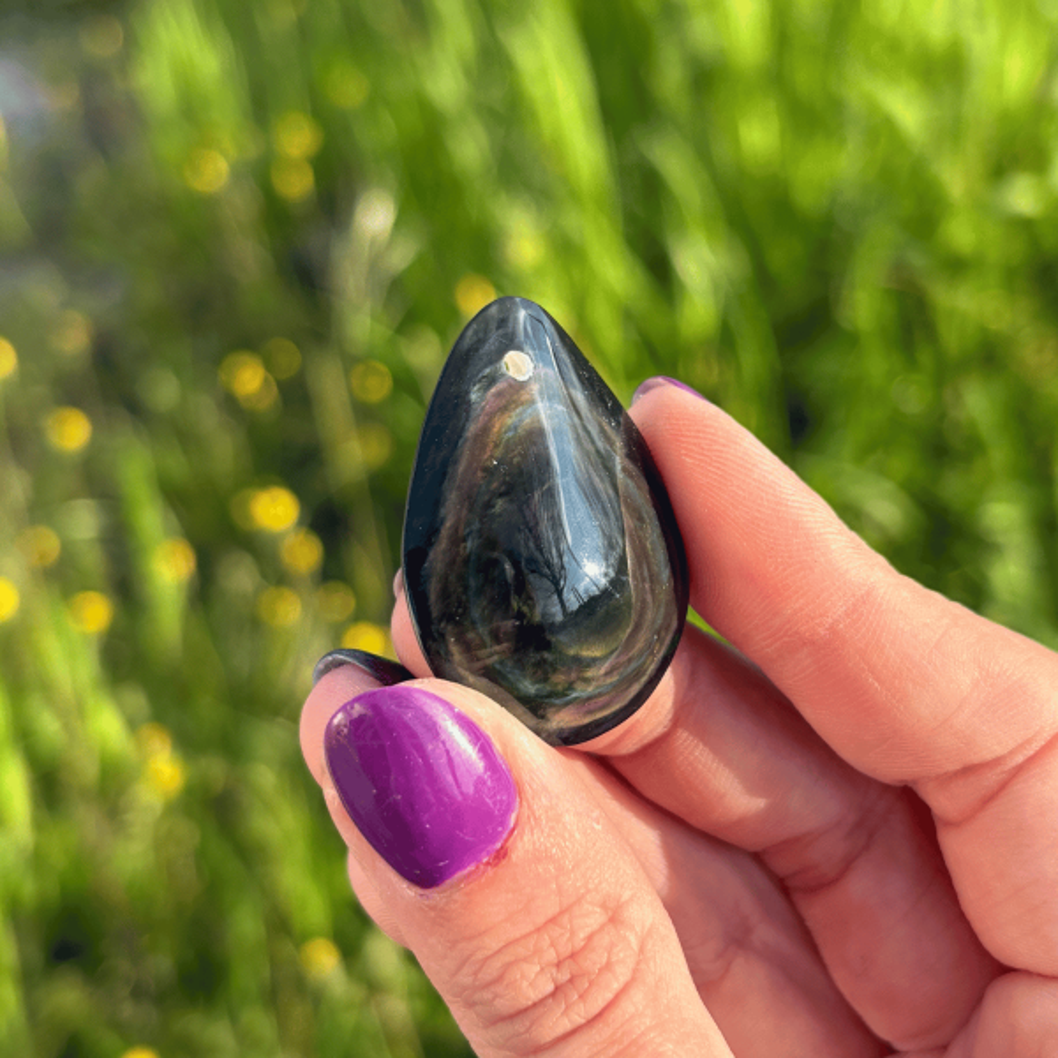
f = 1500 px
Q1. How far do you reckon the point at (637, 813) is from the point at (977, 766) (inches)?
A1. It's about 1.5 in.

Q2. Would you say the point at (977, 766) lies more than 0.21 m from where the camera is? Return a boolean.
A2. false

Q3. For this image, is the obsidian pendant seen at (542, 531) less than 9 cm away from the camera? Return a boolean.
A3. false

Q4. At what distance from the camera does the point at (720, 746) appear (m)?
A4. It's roughly 0.162 m from the lens.

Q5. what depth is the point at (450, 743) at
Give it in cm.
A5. The camera is 12.6 cm from the point at (450, 743).

